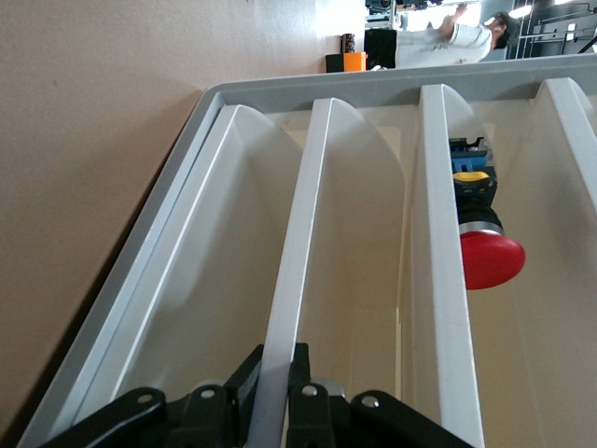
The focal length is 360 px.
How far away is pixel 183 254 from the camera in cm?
18.4

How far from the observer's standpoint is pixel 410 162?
0.236 metres

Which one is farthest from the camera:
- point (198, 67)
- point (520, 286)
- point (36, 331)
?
point (198, 67)

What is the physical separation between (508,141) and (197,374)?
239 millimetres

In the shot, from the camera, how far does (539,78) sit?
0.691 ft

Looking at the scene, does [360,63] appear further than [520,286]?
Yes

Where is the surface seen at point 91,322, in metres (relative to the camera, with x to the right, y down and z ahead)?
(-0.090, 0.041, 0.154)

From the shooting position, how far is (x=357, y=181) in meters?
0.247

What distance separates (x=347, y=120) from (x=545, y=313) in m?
0.154

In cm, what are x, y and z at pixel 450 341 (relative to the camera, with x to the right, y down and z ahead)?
(5.1, 3.9, 12.4)

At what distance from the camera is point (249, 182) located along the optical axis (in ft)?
0.861

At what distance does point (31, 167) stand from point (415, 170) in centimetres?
18.5

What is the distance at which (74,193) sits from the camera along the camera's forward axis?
0.153m

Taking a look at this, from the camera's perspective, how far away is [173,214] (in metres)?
0.192

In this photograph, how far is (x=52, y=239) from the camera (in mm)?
145

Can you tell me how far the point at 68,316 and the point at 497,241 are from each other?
0.614ft

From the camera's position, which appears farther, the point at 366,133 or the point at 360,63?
the point at 360,63

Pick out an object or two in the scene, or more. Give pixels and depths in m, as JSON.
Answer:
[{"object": "red mushroom button", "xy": [485, 257], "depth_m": 0.156}]
